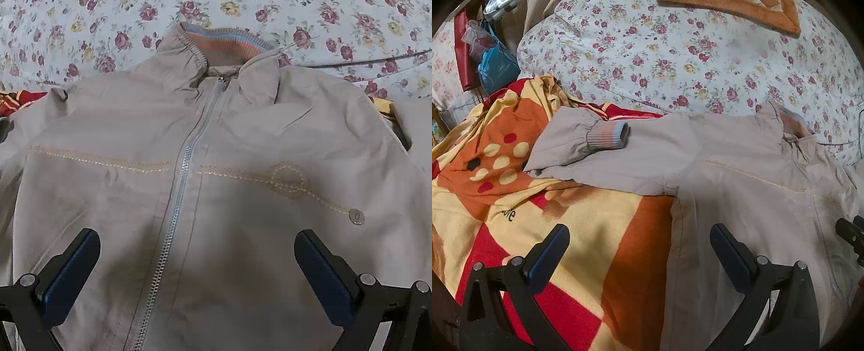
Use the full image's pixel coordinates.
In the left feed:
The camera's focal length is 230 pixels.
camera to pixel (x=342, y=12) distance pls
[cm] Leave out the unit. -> 23.3
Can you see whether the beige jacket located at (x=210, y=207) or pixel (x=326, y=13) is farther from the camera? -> pixel (x=326, y=13)
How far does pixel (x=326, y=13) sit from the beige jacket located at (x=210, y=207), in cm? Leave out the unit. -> 30.1
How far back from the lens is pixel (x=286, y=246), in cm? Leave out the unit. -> 14.9
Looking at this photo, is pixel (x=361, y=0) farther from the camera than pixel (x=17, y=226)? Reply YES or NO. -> YES.
